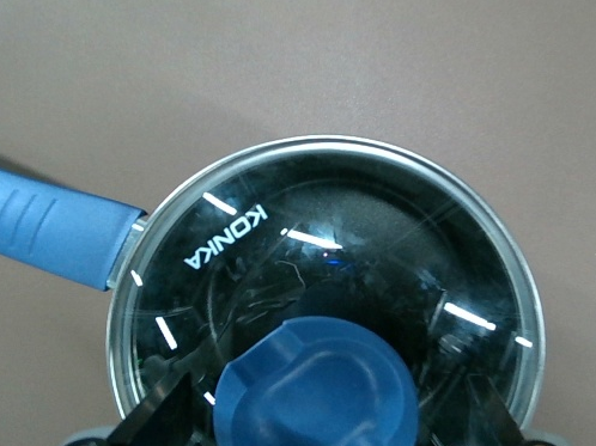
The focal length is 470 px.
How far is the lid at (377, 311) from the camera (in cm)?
18.7
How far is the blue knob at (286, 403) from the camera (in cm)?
14.0
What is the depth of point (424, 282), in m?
0.185
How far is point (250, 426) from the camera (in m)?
0.136
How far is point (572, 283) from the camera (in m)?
0.268
